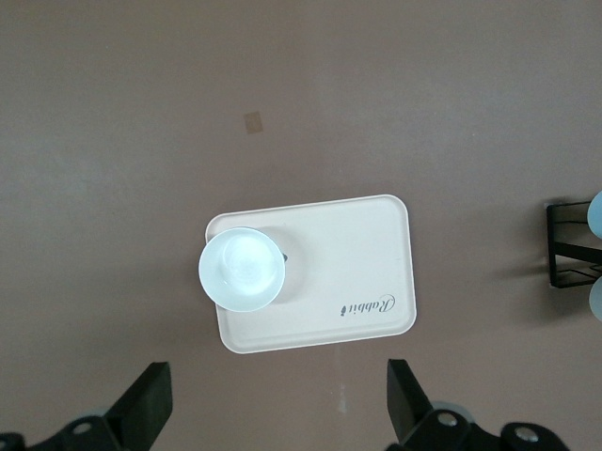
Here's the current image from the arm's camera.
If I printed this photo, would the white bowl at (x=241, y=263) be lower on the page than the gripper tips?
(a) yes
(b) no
b
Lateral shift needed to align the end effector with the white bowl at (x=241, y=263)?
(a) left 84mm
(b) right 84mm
a
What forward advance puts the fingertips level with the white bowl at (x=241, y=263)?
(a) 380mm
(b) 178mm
a
